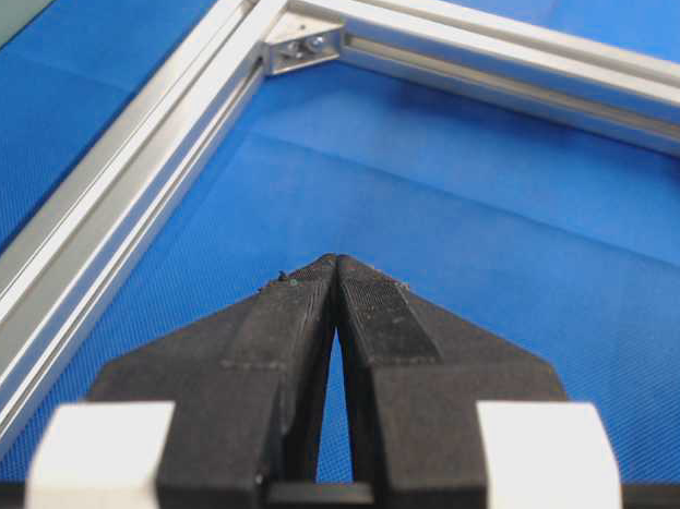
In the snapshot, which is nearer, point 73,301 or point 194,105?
point 73,301

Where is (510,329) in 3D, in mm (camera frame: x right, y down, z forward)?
(62, 27, 253)

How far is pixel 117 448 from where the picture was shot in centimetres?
6.5

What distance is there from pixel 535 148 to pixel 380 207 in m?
0.080

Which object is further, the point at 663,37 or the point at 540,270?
the point at 663,37

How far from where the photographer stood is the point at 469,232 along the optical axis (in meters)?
0.279

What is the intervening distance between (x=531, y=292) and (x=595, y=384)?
0.041 meters

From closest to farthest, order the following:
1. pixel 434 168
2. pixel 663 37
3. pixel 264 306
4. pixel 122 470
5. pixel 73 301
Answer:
pixel 122 470
pixel 264 306
pixel 73 301
pixel 434 168
pixel 663 37

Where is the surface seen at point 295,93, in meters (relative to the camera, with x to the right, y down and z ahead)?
(-0.021, -0.075, 0.323)

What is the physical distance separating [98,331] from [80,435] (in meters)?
0.186

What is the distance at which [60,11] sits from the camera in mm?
352

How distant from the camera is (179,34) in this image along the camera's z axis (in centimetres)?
34.6

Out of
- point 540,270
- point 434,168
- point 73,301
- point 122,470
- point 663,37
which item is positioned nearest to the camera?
point 122,470

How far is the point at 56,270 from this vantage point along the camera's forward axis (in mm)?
239

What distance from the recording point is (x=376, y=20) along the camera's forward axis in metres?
0.314

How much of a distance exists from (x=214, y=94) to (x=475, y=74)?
0.386 ft

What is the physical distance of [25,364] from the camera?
0.220 m

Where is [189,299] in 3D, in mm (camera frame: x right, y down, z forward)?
(-55, 16, 252)

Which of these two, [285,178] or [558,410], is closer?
[558,410]

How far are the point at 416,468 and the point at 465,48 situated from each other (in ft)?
0.878

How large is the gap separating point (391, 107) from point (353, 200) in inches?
2.39

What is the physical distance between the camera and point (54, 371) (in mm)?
228

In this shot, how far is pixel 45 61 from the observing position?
0.327 metres
